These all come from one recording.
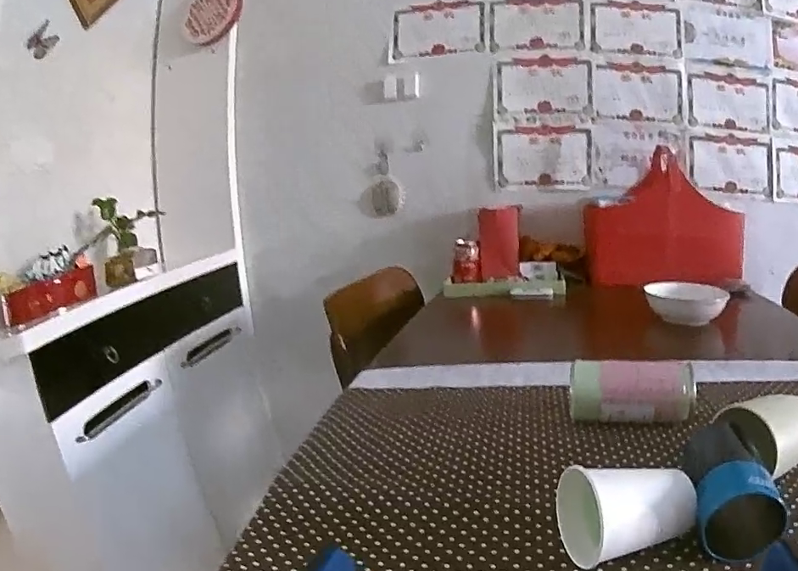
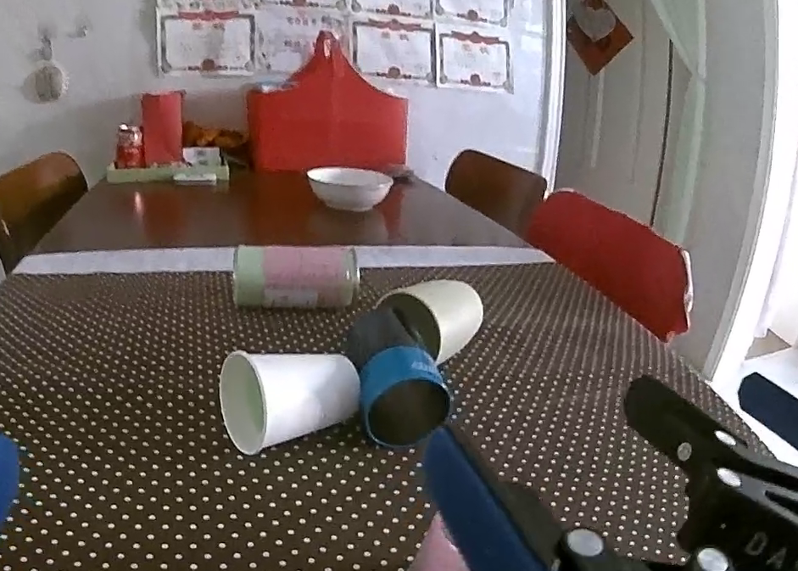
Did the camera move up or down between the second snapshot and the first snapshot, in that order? Up
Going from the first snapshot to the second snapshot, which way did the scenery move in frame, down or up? Up
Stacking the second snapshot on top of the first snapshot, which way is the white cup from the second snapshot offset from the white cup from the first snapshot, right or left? Left
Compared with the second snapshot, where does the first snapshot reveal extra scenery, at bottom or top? Top
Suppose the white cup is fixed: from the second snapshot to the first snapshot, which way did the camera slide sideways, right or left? Left
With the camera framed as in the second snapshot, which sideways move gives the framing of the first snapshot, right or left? Left
